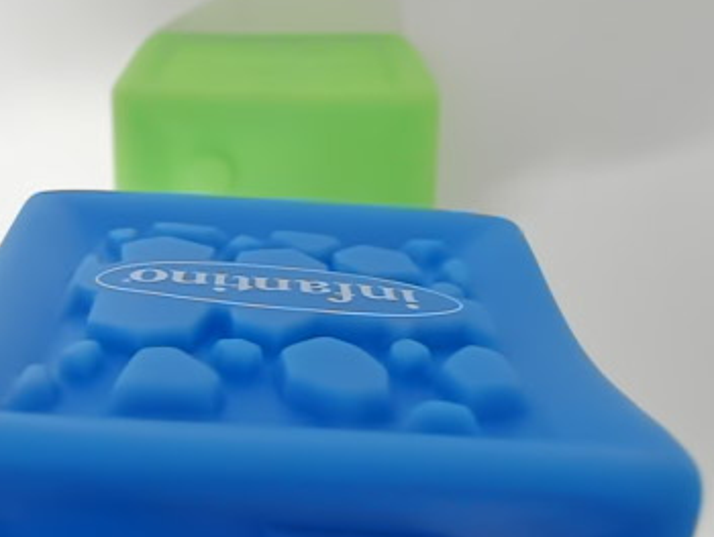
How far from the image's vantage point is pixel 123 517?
7.1cm

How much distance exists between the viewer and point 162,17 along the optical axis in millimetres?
211

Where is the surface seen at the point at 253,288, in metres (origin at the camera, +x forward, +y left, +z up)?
(0.090, 0.009, -0.002)

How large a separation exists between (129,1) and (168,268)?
0.435 ft

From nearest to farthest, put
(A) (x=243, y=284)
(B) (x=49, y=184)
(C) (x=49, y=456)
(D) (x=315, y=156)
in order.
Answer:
1. (C) (x=49, y=456)
2. (A) (x=243, y=284)
3. (D) (x=315, y=156)
4. (B) (x=49, y=184)

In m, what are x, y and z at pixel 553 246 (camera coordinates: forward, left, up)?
(0.235, -0.044, 0.005)

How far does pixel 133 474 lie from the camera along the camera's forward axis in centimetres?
7.0

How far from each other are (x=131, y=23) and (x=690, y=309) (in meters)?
0.139

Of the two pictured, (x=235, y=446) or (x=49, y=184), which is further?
(x=49, y=184)

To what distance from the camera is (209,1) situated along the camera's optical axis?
210 mm

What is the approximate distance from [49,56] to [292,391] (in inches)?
6.22

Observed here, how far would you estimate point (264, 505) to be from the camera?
7.1cm

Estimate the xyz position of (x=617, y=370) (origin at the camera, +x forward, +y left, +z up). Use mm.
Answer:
(247, -60, -23)

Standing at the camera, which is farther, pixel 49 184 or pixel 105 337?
pixel 49 184

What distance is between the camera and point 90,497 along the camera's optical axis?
70 millimetres

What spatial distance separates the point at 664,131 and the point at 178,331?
170 millimetres

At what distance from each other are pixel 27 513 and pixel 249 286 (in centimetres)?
2.8

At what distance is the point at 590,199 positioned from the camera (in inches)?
9.10

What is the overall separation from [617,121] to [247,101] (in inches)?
3.72

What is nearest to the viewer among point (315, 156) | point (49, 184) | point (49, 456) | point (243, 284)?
point (49, 456)

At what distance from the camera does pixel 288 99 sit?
167 millimetres

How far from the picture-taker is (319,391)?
7.5 cm
